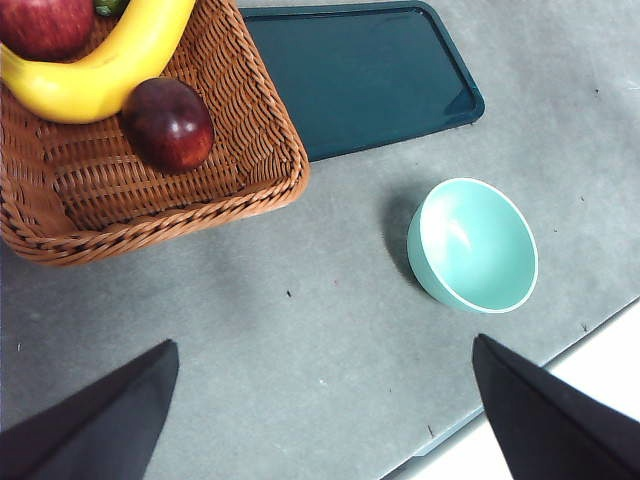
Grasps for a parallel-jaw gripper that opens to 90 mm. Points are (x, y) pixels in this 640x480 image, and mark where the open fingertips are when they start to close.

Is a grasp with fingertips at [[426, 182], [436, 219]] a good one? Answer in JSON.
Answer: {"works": true}

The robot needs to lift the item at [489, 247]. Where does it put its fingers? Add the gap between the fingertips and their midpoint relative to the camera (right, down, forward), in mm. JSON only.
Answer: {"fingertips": [[466, 268], [497, 325]], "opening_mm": 56, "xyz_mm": [137, 50, 405]}

